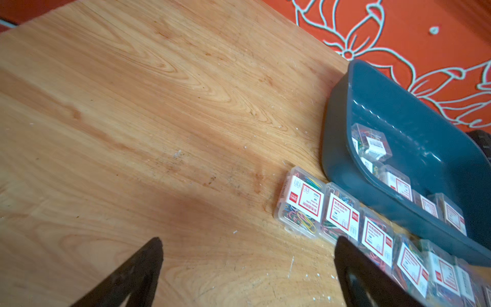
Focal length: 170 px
Distance from the jaw tips to the box at [340, 224] along the approach axis?
Options: 12.2 cm | 8.3 cm | 17.9 cm
8.3 cm
Estimate how far the box at [340, 224] sits to the left or right of the gripper tips.
Options: left 11.0 cm | right 11.0 cm
right 11.0 cm
